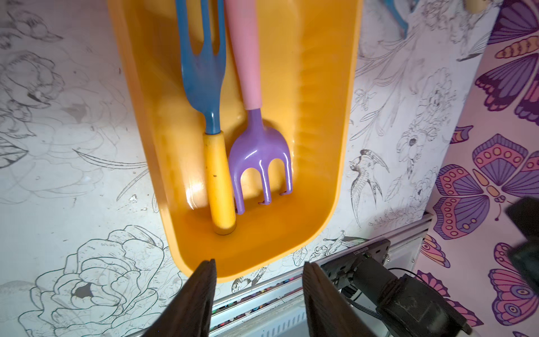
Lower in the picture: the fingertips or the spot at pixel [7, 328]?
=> The spot at pixel [7, 328]
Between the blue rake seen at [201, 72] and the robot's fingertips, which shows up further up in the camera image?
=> The blue rake seen at [201, 72]
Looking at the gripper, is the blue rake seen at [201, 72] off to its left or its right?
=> Left
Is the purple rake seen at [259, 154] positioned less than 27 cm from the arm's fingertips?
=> Yes
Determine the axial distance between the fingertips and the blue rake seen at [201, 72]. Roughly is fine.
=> 9 cm
